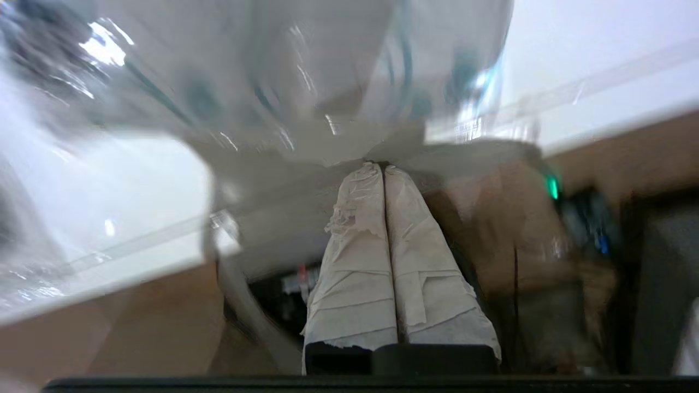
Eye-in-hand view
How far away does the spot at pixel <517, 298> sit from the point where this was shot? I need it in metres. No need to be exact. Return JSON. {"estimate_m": 1.00}
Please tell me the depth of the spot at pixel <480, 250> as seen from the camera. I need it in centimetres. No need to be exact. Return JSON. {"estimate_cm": 94}
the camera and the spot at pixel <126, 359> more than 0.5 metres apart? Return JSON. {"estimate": true}
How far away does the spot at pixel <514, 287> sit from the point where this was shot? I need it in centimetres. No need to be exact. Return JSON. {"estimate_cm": 98}
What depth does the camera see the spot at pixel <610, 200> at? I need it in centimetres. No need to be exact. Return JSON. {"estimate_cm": 80}
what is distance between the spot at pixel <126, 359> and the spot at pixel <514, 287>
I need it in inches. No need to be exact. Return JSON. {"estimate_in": 52}
